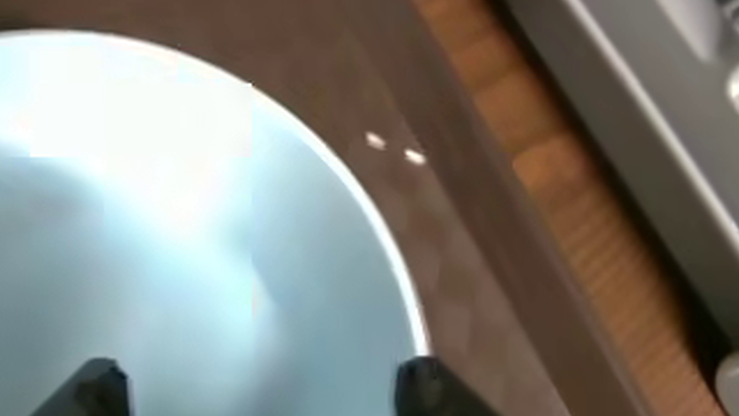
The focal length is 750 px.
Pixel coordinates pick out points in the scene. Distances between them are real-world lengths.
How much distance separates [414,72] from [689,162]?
8.6 centimetres

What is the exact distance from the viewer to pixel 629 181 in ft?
0.88

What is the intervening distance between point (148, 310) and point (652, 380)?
0.16 m

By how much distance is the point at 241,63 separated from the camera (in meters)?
0.22

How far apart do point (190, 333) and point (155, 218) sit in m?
0.03

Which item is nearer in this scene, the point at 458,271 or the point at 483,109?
the point at 458,271

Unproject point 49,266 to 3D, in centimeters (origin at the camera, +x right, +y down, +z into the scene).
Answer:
(-6.9, 1.3, 15.4)

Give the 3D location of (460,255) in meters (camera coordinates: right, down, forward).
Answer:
(0.026, 0.013, 0.229)

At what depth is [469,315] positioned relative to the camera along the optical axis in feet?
0.73

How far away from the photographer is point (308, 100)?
0.734ft

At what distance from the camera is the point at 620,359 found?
0.761 feet

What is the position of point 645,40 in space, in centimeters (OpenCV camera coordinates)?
(8.3, -5.1, 23.8)

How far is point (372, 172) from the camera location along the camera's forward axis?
225 mm

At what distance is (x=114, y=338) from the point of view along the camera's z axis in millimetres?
159

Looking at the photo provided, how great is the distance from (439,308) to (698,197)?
87 mm

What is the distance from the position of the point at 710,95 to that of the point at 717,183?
2.6cm

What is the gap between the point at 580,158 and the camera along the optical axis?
272mm

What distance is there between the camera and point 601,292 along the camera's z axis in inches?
9.91

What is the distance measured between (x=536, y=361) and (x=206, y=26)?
136 mm

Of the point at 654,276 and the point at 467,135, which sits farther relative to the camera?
the point at 654,276
